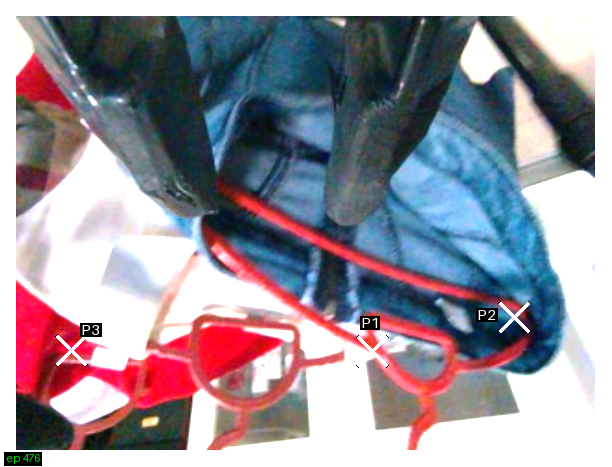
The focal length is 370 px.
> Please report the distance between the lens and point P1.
17.8 cm
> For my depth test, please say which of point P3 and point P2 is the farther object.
Point P3
